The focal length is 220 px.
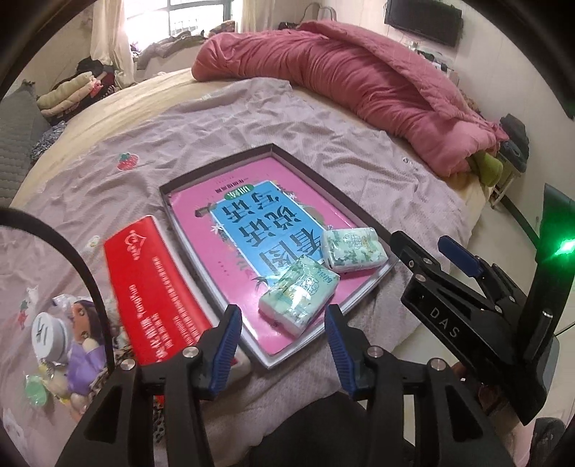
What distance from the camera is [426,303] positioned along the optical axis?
4.11 inches

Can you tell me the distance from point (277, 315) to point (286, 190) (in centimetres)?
21.2

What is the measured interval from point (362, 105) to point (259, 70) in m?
0.51

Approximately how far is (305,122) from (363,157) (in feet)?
0.53

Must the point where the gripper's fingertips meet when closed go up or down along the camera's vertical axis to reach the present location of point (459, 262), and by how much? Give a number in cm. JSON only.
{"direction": "up", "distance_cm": 2.4}

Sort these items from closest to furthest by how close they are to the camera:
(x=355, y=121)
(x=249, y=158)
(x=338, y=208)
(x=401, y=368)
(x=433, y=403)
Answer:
(x=433, y=403) → (x=401, y=368) → (x=338, y=208) → (x=249, y=158) → (x=355, y=121)

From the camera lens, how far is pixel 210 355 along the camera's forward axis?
0.08 meters

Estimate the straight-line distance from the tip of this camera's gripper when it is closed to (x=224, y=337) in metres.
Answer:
0.05

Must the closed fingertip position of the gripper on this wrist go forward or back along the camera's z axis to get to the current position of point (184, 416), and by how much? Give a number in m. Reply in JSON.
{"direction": "back", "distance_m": 0.085}

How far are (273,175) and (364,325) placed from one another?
0.921ft

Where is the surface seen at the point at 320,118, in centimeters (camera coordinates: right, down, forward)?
(9.2, -34.8, 49.9)

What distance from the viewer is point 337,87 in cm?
56.6

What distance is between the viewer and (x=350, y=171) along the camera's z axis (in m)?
0.38

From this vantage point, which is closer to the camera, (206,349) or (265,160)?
(206,349)

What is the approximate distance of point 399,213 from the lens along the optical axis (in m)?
0.33

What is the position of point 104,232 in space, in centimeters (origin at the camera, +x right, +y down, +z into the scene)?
(-30.8, -3.1, 28.4)

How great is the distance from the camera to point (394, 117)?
0.46 m

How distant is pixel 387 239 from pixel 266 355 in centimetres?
21.6

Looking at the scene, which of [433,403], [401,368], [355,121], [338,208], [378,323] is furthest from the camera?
[355,121]

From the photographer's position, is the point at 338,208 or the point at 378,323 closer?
the point at 378,323

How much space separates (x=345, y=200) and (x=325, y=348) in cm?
21.0

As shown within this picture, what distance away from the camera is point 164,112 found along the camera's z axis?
504 mm

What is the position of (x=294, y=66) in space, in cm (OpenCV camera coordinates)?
(3.8, -71.9, 64.0)

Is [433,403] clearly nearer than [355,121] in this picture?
Yes

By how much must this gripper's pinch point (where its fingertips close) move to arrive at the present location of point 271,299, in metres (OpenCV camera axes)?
(-0.013, 0.013, 0.085)

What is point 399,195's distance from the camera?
35.5 centimetres

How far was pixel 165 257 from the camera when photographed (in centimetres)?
17.7
